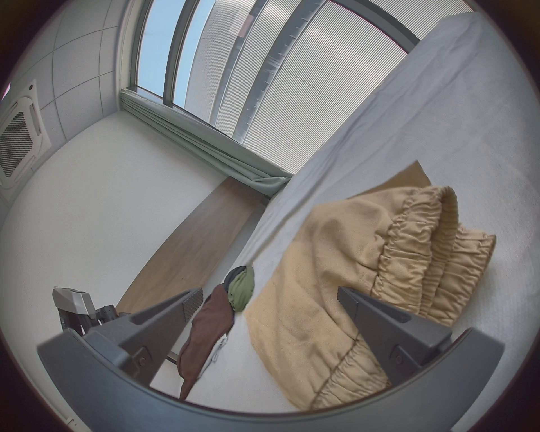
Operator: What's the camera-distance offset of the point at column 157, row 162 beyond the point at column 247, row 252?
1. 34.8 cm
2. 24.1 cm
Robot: 1.
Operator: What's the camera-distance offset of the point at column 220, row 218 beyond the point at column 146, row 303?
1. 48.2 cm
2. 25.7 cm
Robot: 1.
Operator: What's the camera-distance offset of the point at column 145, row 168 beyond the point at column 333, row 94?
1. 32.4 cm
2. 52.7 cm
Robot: 1.
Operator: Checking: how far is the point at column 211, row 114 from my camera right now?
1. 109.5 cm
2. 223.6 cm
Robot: 1.
